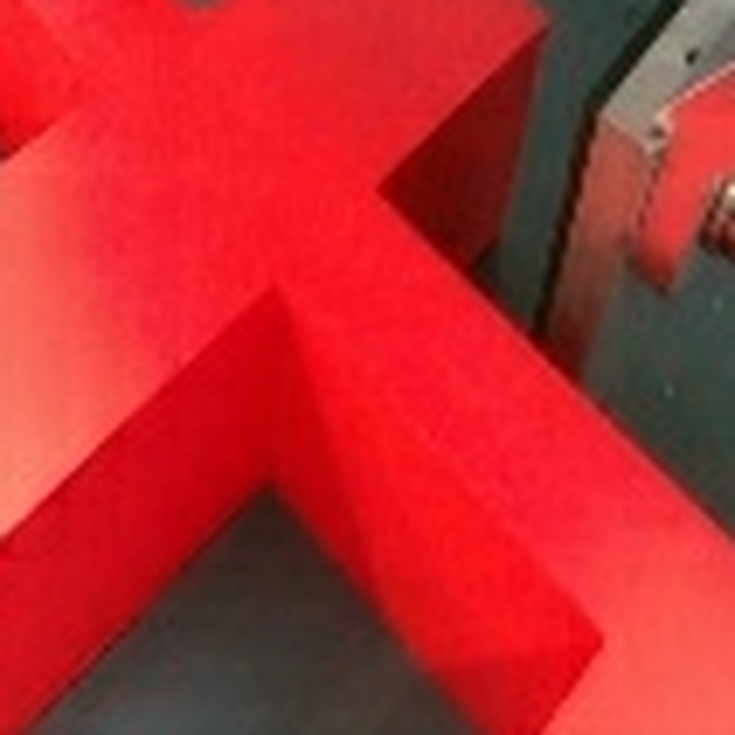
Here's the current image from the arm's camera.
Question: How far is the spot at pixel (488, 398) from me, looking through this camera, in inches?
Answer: Depth: 4 inches.

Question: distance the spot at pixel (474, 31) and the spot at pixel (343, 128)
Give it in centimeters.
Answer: It comes to 2 centimeters.

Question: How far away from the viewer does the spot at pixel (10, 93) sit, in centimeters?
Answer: The depth is 15 centimeters.

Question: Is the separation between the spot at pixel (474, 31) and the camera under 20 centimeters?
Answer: yes

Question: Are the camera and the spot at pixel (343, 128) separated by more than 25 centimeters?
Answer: no

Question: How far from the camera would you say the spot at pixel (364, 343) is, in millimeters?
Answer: Estimated at 112 millimeters.

